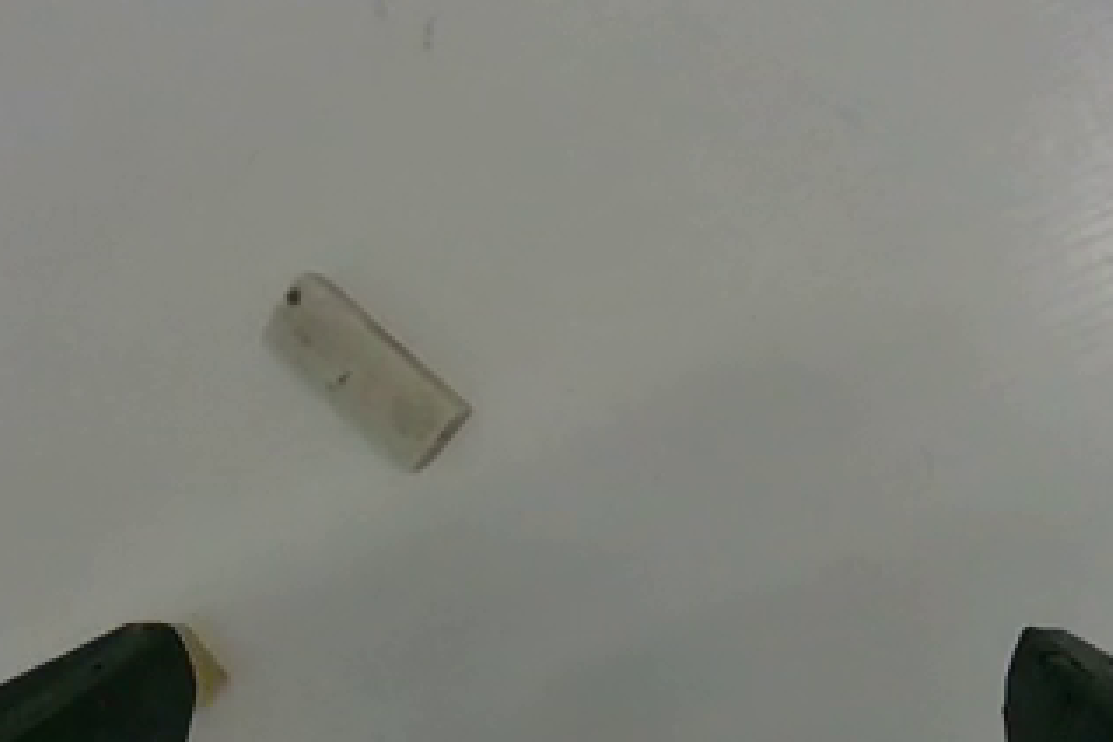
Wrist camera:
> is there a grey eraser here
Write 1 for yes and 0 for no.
1
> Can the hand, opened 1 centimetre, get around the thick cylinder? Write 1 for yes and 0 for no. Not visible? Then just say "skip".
skip
